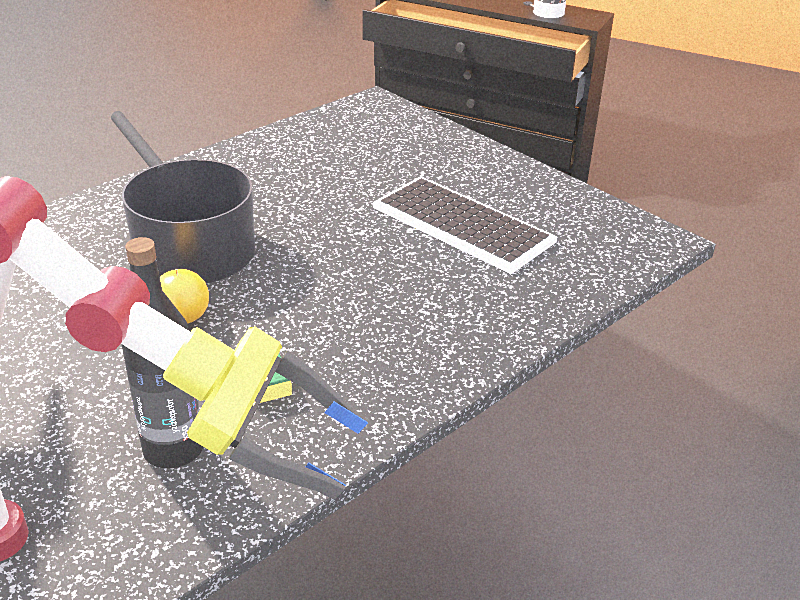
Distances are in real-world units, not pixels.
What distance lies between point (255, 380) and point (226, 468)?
13.97 inches

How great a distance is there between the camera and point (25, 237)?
775 millimetres

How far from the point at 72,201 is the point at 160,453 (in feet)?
2.281

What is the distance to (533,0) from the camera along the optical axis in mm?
2787

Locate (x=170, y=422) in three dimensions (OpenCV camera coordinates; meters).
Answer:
(-0.271, 0.144, 1.113)

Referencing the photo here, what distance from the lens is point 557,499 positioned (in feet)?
6.389

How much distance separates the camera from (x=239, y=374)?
836 millimetres

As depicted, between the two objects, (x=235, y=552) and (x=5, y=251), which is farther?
(x=235, y=552)

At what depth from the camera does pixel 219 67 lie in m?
3.717

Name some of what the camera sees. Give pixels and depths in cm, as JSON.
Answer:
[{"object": "keyboard", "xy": [466, 224], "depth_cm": 160.0}]

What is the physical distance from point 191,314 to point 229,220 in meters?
0.167

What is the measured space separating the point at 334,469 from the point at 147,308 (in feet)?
1.374

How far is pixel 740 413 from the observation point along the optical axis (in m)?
2.171

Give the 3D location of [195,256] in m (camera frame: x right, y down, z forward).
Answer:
(-0.311, -0.066, 1.437)

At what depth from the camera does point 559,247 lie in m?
1.580

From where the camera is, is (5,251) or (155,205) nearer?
(5,251)

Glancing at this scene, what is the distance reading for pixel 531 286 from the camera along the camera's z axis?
4.877ft

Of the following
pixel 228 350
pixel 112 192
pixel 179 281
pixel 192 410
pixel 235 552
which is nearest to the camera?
pixel 228 350
